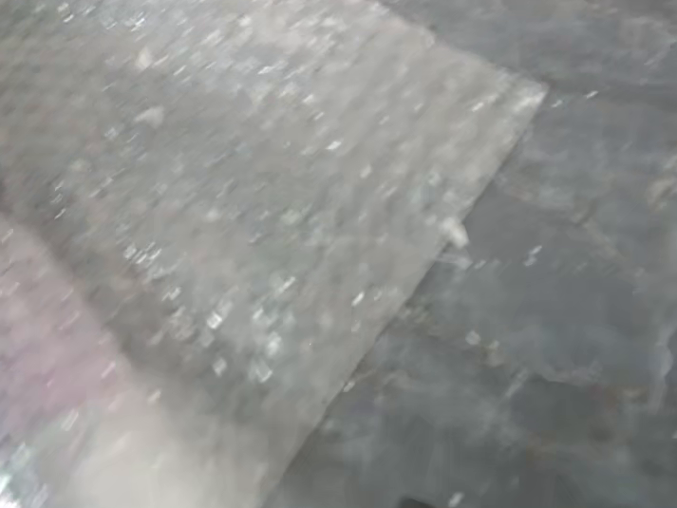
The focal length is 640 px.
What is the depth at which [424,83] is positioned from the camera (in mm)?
248

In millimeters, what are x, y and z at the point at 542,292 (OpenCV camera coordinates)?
(56, 9, 232)

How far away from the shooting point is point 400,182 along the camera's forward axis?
0.24 m

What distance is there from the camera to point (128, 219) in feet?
0.75

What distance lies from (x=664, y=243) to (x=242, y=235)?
12.3cm

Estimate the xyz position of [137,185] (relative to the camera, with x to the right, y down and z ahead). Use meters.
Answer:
(-0.074, -0.023, 0.233)

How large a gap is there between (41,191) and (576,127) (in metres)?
0.19

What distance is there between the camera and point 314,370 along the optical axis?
22.1 centimetres

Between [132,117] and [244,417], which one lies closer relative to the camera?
[244,417]

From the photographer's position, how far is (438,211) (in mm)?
237

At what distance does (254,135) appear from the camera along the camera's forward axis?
240 millimetres

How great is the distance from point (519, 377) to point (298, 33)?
0.13 m

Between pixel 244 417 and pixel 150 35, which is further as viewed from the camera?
pixel 150 35

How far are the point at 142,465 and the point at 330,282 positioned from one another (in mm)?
84

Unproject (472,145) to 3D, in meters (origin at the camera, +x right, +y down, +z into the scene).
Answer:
(0.041, -0.035, 0.243)

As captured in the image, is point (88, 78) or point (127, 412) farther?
point (88, 78)

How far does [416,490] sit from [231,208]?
97 millimetres

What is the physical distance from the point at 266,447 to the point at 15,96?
0.16 m

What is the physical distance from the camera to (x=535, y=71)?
0.25 m

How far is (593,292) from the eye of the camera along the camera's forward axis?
0.764 feet

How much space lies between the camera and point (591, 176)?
243 mm
